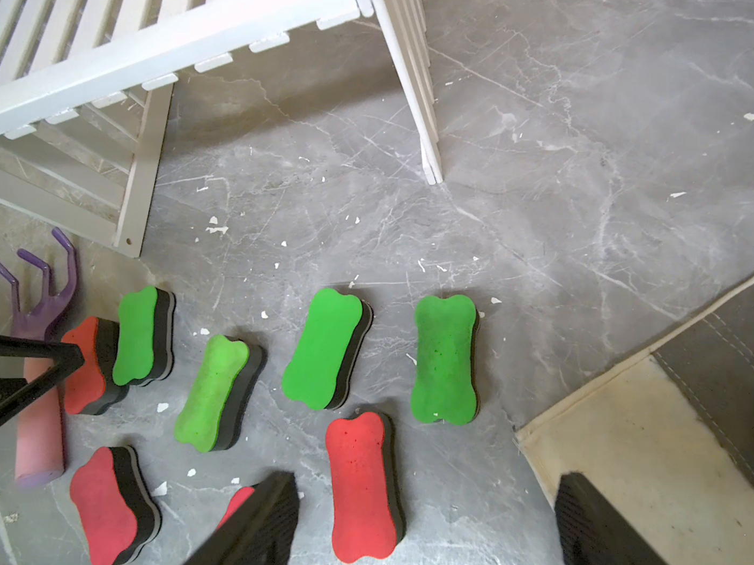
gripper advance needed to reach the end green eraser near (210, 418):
0.12 m
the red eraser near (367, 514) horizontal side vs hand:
left
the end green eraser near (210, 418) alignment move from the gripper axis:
left 0.14 m, then down 0.09 m
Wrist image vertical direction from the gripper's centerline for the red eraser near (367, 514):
down
